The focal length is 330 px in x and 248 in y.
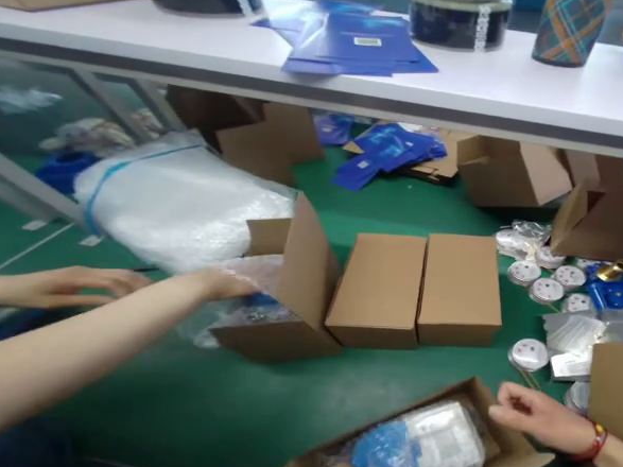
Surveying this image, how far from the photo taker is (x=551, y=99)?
0.834ft

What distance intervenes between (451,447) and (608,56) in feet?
2.20

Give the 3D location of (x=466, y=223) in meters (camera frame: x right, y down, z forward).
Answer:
(0.349, -0.039, 0.736)

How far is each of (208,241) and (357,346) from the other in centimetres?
41.2

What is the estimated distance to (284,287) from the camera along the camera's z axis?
431 millimetres

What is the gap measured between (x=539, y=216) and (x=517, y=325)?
42.2 cm

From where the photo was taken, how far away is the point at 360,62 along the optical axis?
0.34 m

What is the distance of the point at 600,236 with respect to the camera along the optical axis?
49.5cm

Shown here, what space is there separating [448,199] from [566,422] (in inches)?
28.26

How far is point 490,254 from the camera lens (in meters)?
0.50

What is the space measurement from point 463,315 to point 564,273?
0.32 m

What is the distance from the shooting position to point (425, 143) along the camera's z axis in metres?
0.90

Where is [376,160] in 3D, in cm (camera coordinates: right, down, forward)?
(17.2, -27.2, 96.0)

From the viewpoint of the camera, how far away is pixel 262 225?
600 millimetres

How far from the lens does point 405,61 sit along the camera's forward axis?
33.5 centimetres

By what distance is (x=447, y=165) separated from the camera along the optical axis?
87.6 cm

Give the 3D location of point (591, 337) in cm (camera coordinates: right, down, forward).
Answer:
(42.0, 22.0, 38.8)

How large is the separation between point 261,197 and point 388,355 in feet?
1.65
